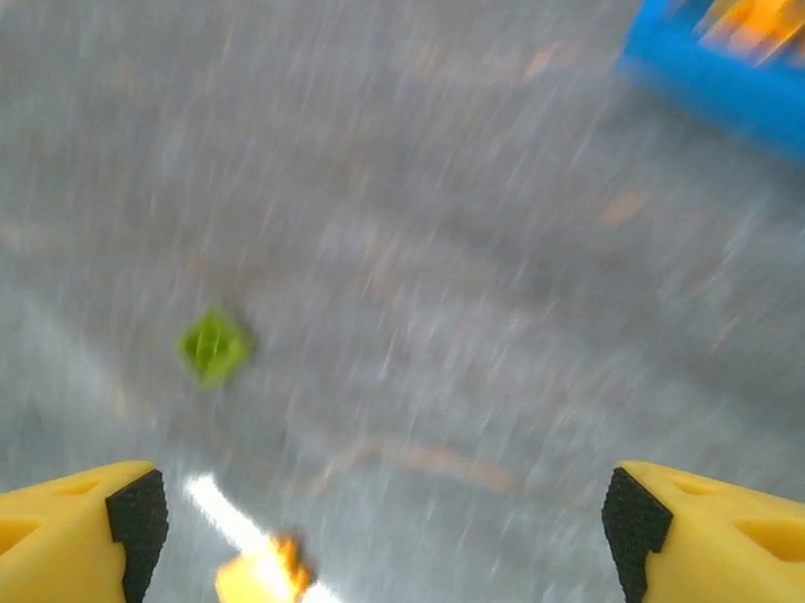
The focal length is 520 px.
If one arm comes in from the left edge of the photo and another from the right, which arm is farther from the small green brick at 218,346, left or right? Right.
Which way should the camera pan to bring the blue bin at 756,100 to the middle of the frame: right or left? Right.
To shove the small green brick at 218,346 toward the middle of the image, which side of it do you press on, right or left? Left.
